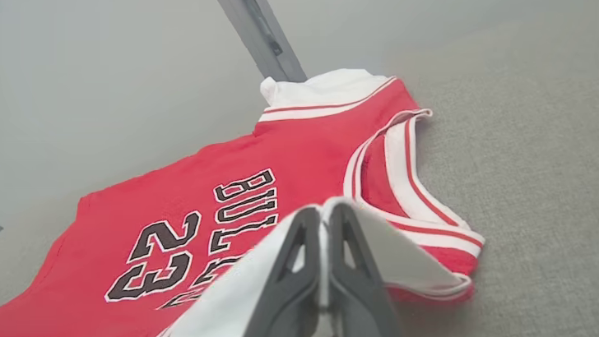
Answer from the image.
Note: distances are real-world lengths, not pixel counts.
Q1. Judging from the image, how far is the spot at column 391, row 108 from the spot at column 312, row 159?
A1. 8.3 cm

Q2. From where the camera sits, does the spot at column 335, row 33 lie nearer than the spot at column 391, row 108?
A2. no

Q3. distance camera the spot at column 290, row 204
A3. 32.6 cm

Q4. Checking: how far is the spot at column 536, row 35 from my camera right now?
A4. 37.0 cm

